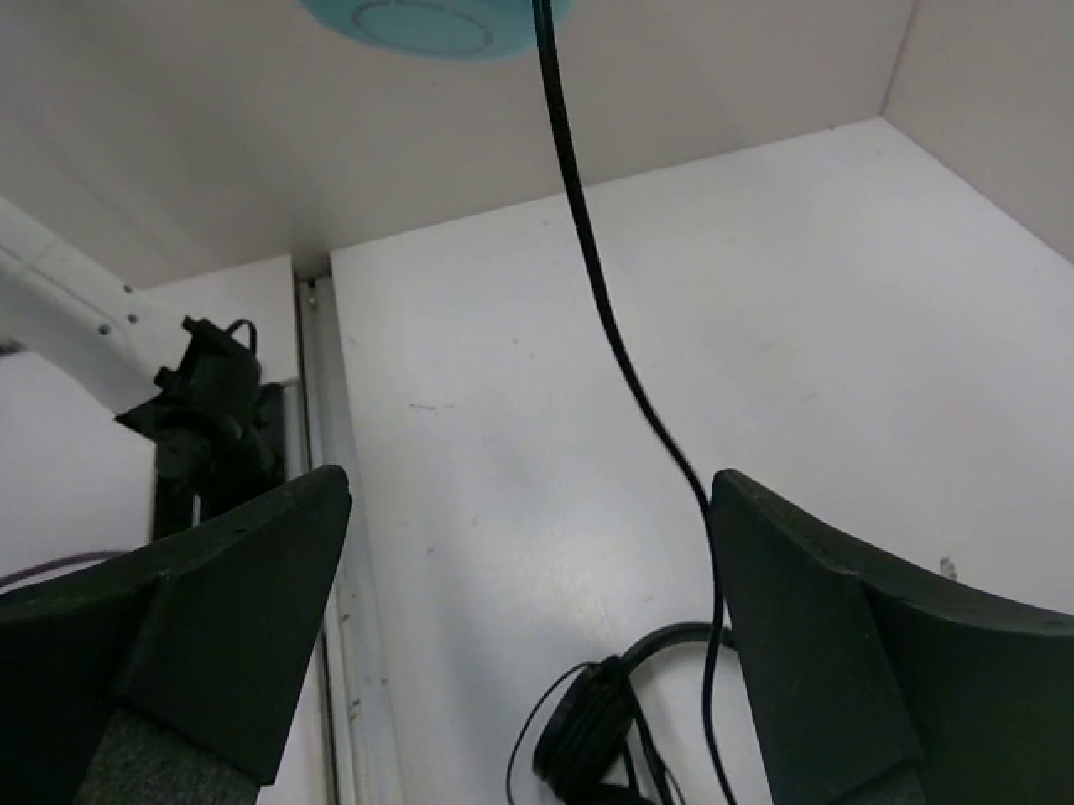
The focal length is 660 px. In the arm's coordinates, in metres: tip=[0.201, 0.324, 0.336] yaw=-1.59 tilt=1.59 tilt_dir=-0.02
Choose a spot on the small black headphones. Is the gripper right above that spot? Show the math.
Small black headphones: pixel (583, 737)
Spot straight below the gripper: (579, 755)
Error right in the picture ≈ 0.003 m
Error up in the picture ≈ 0.008 m
Picture right, in the arm's axes = (cos(yaw), sin(yaw)) = (cos(-1.59), sin(-1.59)) = (-0.019, -1.000)
Picture up, in the arm's axes = (-sin(yaw), cos(yaw)) = (1.000, -0.019)
Move = error right × picture right + error up × picture up = 0.003 × (-0.019, -1.000) + 0.008 × (1.000, -0.019) = (0.008, -0.003) m
New position = tip + move = (0.201, 0.324) + (0.008, -0.003) = (0.209, 0.321) m
Length of the move = √(0.008² + (-0.003)²) = 0.009 m
Lined up (within 0.02 m)? 0.009 < 0.02, so yes
